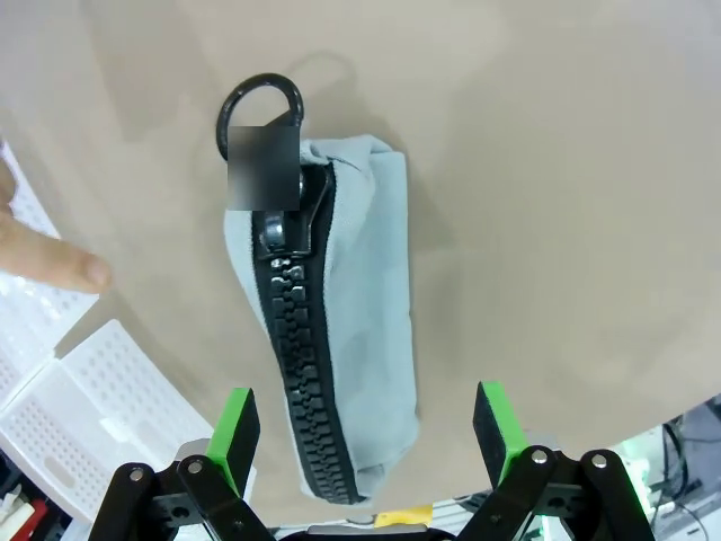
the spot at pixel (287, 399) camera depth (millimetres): 172
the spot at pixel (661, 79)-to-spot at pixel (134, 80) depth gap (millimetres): 44
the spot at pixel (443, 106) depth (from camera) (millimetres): 191
